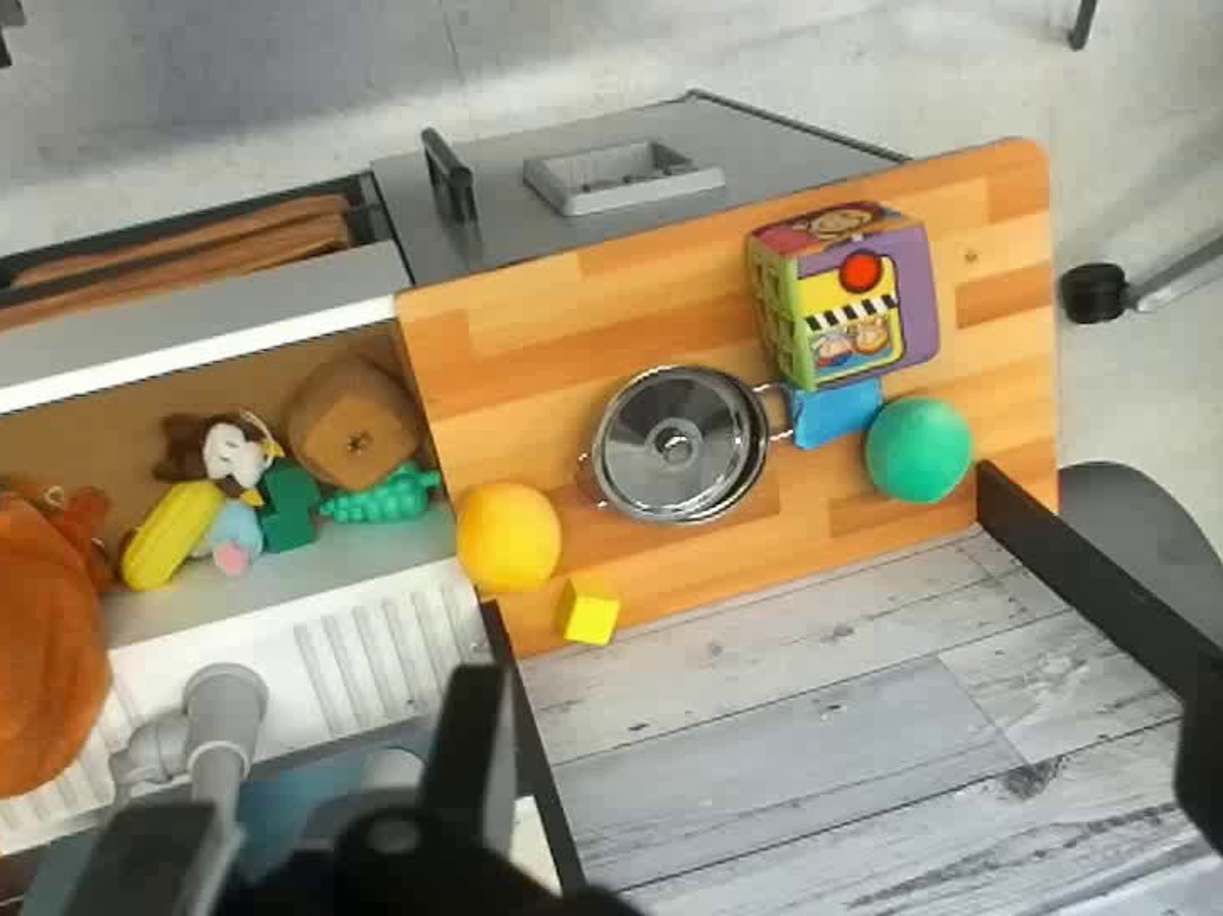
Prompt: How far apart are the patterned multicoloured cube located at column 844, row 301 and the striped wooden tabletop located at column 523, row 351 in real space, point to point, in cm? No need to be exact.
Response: About 18 centimeters.

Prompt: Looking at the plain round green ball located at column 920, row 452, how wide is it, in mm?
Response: The plain round green ball located at column 920, row 452: about 65 millimeters.

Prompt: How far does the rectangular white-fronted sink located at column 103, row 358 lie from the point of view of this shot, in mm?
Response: 682 millimeters.

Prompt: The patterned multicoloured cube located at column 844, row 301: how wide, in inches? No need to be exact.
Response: My estimate is 4 inches.

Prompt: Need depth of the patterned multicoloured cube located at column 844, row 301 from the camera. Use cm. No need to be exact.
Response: It's 68 centimeters away.

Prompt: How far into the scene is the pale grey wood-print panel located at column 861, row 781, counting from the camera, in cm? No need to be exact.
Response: The camera is 66 centimeters from the pale grey wood-print panel located at column 861, row 781.

